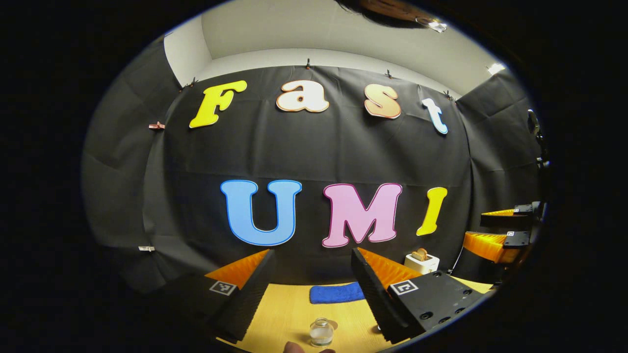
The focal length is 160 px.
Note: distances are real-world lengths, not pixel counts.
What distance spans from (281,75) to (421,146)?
0.825 metres

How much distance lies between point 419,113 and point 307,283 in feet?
3.760

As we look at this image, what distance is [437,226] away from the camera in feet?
2.056

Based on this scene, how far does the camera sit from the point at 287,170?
1.913 ft

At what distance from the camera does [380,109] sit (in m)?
0.633

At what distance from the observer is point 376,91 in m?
0.647

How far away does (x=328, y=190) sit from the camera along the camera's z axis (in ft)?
1.922

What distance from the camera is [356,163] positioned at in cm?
60.2

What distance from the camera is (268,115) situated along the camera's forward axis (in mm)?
602

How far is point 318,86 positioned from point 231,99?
43.4cm

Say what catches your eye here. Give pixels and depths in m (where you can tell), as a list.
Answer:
- table [289,314]
- blue cloth [336,293]: 0.556 m
- small clear glass vessel [321,332]
- white toaster [420,265]: 0.506 m

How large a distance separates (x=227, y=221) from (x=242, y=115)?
0.519 meters

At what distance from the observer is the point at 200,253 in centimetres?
55.2

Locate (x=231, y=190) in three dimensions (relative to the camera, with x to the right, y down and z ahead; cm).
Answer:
(-32.0, 5.2, 55.1)

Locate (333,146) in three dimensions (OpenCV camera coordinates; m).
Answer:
(0.080, -0.148, 0.603)
